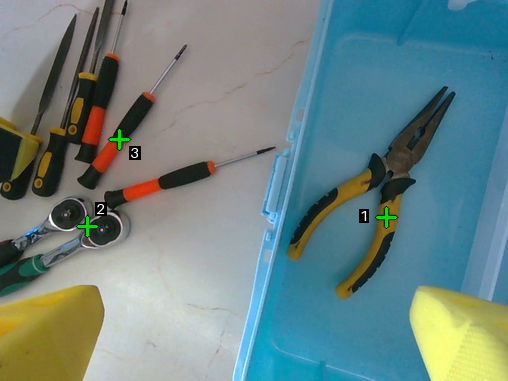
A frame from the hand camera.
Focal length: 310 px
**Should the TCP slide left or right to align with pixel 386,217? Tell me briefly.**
Right, I think.

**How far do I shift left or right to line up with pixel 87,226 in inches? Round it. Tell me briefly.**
Looks like 5 inches to the left.

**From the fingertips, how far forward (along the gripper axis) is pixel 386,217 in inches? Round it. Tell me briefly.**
Around 5 inches forward.

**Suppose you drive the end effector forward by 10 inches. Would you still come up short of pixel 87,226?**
no

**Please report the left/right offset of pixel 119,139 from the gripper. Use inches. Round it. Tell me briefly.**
It's 4 inches to the left.

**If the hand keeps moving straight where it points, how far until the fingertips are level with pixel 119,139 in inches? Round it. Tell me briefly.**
Pixel 119,139: 7 inches.

